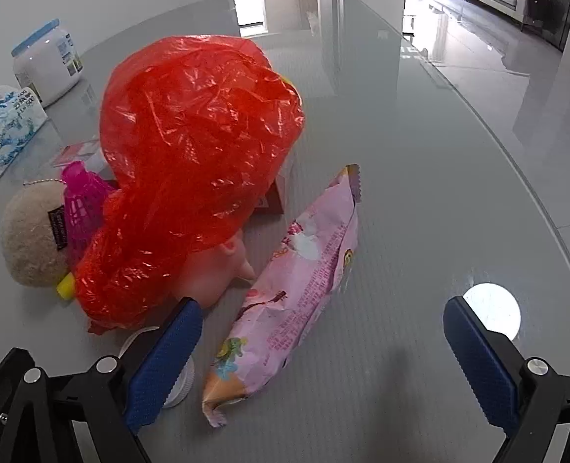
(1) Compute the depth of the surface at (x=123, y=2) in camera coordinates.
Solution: 105.4cm
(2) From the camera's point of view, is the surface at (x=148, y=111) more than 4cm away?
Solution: yes
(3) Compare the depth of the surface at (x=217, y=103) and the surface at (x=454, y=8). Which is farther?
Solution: the surface at (x=454, y=8)
